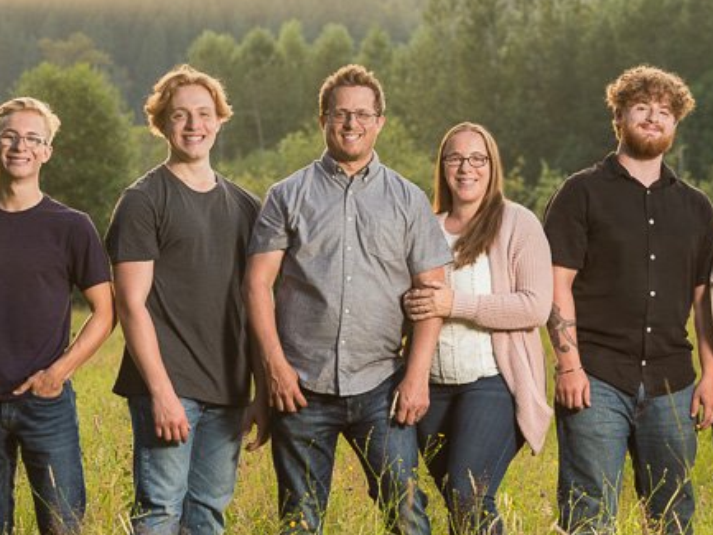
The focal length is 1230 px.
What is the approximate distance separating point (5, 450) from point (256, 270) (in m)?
1.31

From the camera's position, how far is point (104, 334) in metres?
5.03

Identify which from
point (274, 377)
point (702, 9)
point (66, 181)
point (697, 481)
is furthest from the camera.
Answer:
point (702, 9)

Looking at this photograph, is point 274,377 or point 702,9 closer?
point 274,377

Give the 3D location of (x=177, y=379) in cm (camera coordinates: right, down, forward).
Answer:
(-70, 44, 483)

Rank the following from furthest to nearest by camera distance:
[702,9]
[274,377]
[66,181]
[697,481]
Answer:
1. [702,9]
2. [66,181]
3. [697,481]
4. [274,377]

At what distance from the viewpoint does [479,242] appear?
495 centimetres

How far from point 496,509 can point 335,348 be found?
3.08ft

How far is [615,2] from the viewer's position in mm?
74195

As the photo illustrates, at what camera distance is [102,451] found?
27.5ft

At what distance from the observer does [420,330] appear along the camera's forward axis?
15.7 feet

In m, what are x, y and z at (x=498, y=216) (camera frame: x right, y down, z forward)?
(0.58, -0.21, 5.00)

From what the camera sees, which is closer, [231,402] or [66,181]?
[231,402]

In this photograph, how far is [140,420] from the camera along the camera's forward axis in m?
4.87

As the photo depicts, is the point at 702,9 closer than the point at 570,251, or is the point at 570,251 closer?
the point at 570,251

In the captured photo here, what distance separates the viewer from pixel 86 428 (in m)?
9.93

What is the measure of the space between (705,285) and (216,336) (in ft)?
7.06

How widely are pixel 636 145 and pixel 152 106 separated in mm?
2019

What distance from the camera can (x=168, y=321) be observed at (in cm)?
488

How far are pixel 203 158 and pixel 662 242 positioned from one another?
196 centimetres

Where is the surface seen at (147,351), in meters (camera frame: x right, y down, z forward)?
(-0.80, 0.32, 4.72)

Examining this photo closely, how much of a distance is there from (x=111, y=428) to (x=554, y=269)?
5.72 metres

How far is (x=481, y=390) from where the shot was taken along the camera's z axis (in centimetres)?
489
